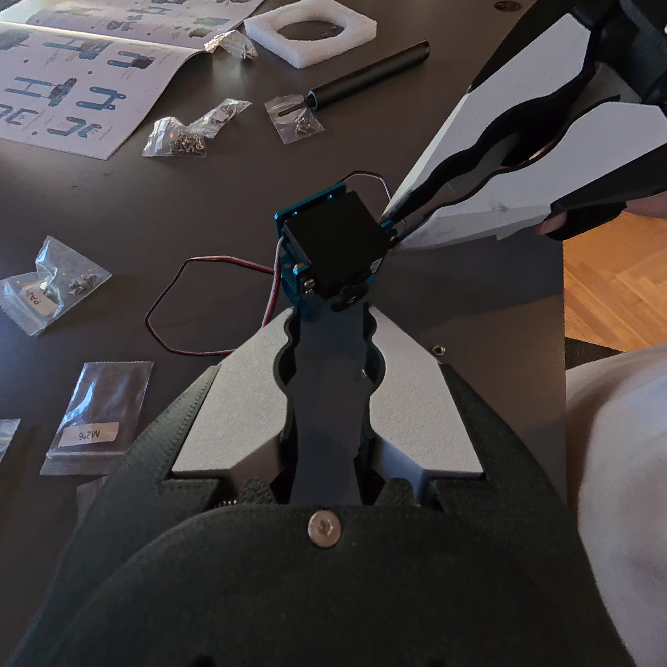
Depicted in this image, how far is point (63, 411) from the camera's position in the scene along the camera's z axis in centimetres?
15.9

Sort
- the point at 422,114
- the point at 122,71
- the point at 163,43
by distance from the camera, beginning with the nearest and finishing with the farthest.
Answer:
the point at 422,114
the point at 122,71
the point at 163,43

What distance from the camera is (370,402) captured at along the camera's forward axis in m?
0.08

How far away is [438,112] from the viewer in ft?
0.90

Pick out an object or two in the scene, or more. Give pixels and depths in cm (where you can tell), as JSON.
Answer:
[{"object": "open instruction sheet", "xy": [72, 79], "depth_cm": 30.3}, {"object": "black screwdriver", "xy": [364, 77], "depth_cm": 28.3}, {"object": "small nut", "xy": [437, 349]}, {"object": "black servo motor", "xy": [334, 245], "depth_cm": 13.2}, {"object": "pale garment", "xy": [620, 469], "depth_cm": 12.0}, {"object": "blue metal bracket", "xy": [294, 274], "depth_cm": 13.0}]

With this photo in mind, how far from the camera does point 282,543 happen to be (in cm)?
4.8

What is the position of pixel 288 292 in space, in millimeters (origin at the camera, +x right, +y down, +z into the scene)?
(-27, -25, 170)

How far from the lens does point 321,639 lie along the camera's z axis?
0.04 meters

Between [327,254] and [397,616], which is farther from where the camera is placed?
[327,254]

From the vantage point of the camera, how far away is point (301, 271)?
0.422 ft

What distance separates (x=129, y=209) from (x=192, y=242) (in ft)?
0.23

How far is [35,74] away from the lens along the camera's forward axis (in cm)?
30.8

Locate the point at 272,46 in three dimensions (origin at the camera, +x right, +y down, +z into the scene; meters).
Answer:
(-0.072, -0.335, 0.326)

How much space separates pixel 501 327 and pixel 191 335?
19.6 cm

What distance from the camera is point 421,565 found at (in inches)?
1.80

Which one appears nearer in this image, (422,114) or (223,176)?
(223,176)

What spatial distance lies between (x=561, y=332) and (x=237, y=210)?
0.803 ft

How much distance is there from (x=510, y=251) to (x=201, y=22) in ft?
1.63
